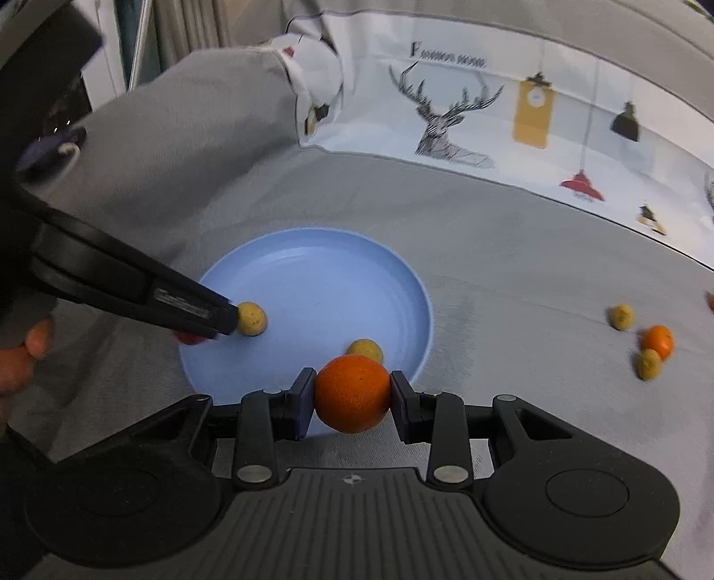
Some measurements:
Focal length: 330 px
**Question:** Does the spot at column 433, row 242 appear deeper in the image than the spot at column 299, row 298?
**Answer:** yes

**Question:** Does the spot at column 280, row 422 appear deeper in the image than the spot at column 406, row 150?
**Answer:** no

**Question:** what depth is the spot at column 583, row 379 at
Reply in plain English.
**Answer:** The estimated depth of the spot at column 583, row 379 from the camera is 0.228 meters.

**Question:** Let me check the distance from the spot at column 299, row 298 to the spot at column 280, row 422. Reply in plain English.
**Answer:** The direct distance between the spot at column 299, row 298 and the spot at column 280, row 422 works out to 0.195 meters.

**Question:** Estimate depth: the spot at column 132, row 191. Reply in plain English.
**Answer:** The camera's distance to the spot at column 132, row 191 comes out to 0.236 meters.

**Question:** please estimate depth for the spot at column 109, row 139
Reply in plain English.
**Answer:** The spot at column 109, row 139 sits 0.220 meters from the camera.

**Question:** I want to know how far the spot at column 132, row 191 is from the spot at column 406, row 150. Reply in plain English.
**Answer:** The segment joining the spot at column 132, row 191 and the spot at column 406, row 150 has a length of 0.393 meters.

